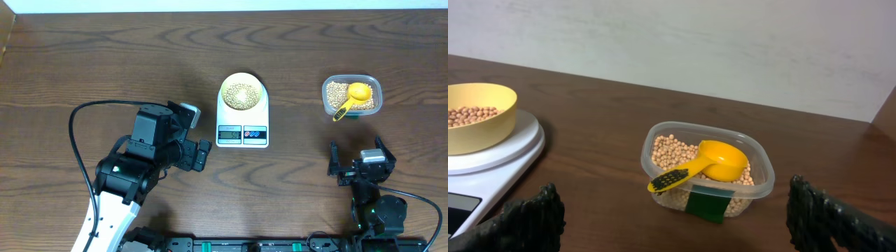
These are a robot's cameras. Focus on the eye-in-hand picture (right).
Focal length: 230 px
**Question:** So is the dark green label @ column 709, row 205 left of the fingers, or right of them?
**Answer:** Right.

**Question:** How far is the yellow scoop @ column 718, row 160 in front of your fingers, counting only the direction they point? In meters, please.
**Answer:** Roughly 0.169 meters.

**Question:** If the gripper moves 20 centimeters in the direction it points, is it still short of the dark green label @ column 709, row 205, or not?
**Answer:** No.

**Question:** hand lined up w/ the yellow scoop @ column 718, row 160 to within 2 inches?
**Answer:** No.

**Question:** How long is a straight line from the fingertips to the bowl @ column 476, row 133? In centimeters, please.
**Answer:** Roughly 26.6 centimeters.

